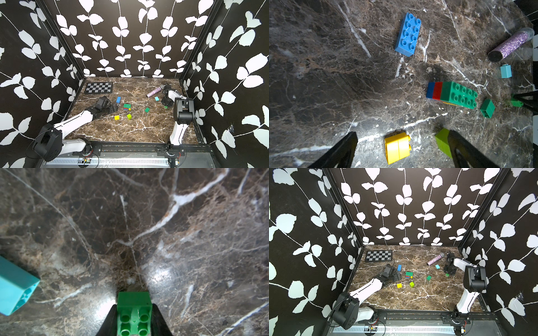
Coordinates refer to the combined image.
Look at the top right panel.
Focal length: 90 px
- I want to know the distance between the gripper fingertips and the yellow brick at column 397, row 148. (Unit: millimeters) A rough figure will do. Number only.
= 79
